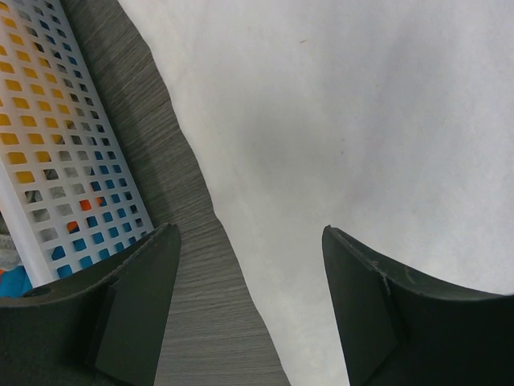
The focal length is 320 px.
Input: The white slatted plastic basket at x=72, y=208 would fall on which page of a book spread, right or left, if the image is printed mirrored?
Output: Right.
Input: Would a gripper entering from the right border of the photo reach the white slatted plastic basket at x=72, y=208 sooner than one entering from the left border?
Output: No.
